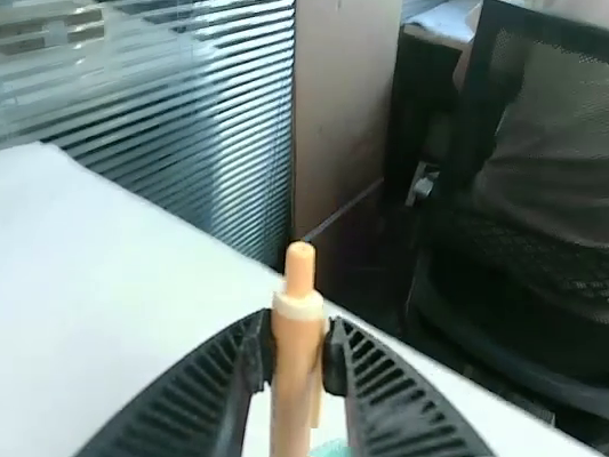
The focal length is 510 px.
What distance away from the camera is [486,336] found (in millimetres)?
813

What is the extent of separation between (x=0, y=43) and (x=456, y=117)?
625 millimetres

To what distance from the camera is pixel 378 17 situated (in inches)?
50.45

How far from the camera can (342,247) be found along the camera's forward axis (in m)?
1.563

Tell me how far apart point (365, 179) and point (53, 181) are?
1015mm

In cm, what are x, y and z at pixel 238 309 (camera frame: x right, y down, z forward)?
(-6.6, 8.1, 51.3)

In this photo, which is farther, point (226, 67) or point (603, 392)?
point (226, 67)

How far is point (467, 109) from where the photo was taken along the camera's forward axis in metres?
0.750

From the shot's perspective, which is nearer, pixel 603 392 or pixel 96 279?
pixel 96 279

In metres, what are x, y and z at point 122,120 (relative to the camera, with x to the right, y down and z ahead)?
(-0.297, -0.177, 0.862)

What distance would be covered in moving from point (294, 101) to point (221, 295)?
71.3cm

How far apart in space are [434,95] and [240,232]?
0.734 meters

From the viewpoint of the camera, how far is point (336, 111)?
1274mm

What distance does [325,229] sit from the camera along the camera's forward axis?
1.437m

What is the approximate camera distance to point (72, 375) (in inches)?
17.10

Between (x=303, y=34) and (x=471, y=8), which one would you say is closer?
(x=303, y=34)

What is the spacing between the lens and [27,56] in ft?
2.328
